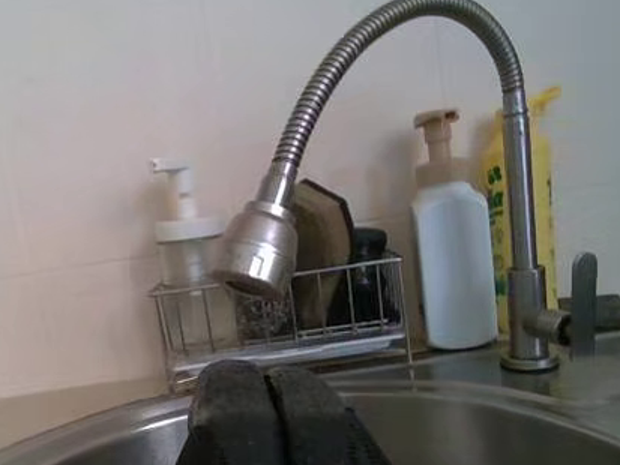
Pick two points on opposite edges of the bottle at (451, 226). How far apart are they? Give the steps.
Real size ≈ 18.5 cm
Endpoints: (439, 110), (465, 348)
Size in the image = √((465 - 439)² + (348 - 110)²) = 239 px
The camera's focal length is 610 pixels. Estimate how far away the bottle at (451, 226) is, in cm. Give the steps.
Distance = focal length × real size / size in the image = 610 × 18.5 / 239 = 47.2 cm
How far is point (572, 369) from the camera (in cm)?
42.8
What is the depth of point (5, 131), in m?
0.532
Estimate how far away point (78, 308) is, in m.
0.559
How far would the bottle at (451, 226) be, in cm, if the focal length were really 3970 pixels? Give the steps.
Distance = focal length × real size / size in the image = 3970 × 18.5 / 239 = 307.3 cm
